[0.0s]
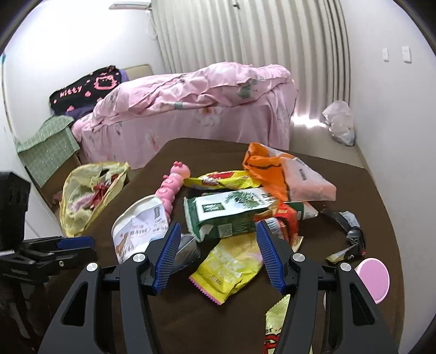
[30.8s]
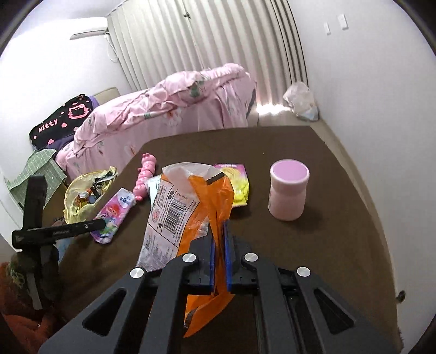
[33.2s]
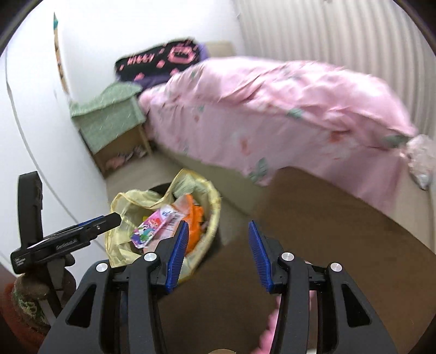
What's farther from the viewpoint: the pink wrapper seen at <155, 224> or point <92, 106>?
Point <92, 106>
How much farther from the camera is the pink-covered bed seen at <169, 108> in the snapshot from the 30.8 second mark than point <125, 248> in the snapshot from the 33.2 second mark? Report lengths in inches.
12.3 inches
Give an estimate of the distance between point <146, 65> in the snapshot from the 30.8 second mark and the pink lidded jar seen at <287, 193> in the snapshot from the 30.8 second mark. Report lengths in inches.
About 114.7 inches
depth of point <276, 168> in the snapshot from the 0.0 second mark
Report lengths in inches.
About 8.2 inches
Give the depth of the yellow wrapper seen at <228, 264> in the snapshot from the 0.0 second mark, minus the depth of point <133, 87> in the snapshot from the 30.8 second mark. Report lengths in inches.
-85.5 inches
